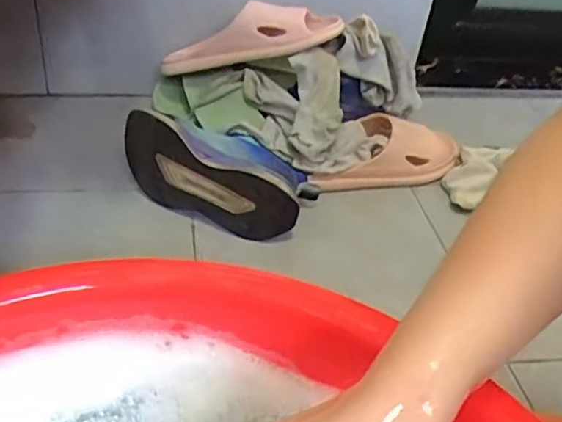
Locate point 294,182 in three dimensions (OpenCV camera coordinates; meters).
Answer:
(0.016, -0.034, 0.704)

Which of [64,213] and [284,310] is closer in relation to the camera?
[284,310]

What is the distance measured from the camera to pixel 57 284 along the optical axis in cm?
38.2

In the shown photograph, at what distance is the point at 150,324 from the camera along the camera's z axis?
1.301ft

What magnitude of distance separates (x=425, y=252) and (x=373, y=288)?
3.74 inches

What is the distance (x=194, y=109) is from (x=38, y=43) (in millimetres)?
232

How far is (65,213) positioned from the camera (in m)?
0.701

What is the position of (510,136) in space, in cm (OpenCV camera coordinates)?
(40.2, -13.1, 105.5)

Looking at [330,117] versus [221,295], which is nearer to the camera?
[221,295]

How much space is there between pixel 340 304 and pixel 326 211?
37.1cm

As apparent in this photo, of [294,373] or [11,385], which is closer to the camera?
[11,385]

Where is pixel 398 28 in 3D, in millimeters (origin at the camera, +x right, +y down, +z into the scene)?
(185, -289, 951)

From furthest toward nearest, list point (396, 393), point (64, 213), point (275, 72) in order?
1. point (275, 72)
2. point (64, 213)
3. point (396, 393)

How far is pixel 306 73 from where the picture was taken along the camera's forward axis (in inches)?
30.75

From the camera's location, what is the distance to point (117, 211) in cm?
71.9

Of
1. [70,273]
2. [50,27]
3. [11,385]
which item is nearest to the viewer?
[11,385]

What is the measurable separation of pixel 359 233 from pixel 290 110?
0.629 feet

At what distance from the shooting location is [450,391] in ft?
0.853

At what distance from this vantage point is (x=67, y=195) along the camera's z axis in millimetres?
722

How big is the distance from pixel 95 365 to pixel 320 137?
47.0 cm

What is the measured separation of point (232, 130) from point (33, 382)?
1.470 ft

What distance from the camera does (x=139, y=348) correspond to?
0.388m

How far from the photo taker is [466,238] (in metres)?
0.308
